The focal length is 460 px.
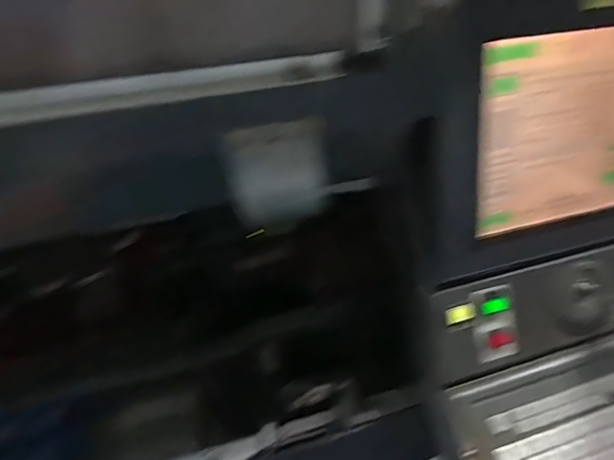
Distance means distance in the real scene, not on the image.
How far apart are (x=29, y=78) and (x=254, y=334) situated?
1.488ft

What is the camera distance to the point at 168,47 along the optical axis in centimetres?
55.7

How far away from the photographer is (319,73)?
0.989ft

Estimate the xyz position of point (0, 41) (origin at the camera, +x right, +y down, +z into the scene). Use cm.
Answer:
(-30.7, -19.5, 52.4)

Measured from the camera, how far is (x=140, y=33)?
0.551 metres

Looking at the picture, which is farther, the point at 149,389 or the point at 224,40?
the point at 149,389

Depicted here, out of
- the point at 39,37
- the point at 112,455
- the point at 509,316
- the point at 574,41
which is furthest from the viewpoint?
the point at 112,455

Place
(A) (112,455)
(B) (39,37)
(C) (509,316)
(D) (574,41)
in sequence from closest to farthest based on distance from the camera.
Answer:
1. (D) (574,41)
2. (C) (509,316)
3. (B) (39,37)
4. (A) (112,455)

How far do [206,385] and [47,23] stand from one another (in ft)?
1.719

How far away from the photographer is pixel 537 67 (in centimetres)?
37.6

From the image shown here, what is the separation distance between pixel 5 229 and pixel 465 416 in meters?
0.520

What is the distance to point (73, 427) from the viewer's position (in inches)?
28.49

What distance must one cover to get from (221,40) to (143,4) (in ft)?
0.294

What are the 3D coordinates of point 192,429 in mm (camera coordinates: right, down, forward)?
(-160, 294, 729)

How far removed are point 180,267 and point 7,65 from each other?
1.225 feet

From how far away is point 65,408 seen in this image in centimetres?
73.8

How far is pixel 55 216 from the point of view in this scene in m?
0.550

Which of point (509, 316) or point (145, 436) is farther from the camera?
point (145, 436)

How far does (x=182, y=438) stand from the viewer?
724mm

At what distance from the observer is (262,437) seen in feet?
2.096

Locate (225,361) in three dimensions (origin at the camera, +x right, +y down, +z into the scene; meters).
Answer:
(-0.119, 0.205, 0.763)

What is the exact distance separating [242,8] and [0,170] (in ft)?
0.987

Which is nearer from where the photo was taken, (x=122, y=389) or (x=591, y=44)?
(x=591, y=44)
